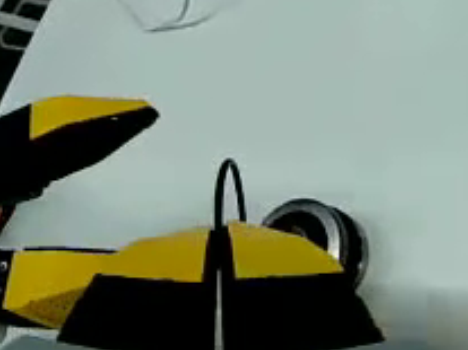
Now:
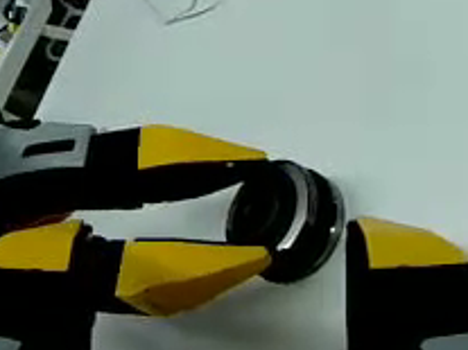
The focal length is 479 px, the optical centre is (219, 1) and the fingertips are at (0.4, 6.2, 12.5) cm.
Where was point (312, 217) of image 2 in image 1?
[344, 255]
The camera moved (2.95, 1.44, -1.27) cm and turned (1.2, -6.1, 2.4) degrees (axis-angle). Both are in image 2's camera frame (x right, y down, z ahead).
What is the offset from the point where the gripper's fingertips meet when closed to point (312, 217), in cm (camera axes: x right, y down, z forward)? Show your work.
Match in image 1: (344, 255)
Lens distortion: too large to triangulate
Depth by eye ≈ 13.8 cm
Right of the camera ≈ 2.9 cm
Down from the camera ≈ 6.8 cm
From the fingertips = (right, down, depth) − fingertips = (2.9, 6.8, 13.8) − (0.4, 6.2, 12.5) = (2.5, 0.6, 1.3) cm
Would closing now pinch that exact spot? maybe
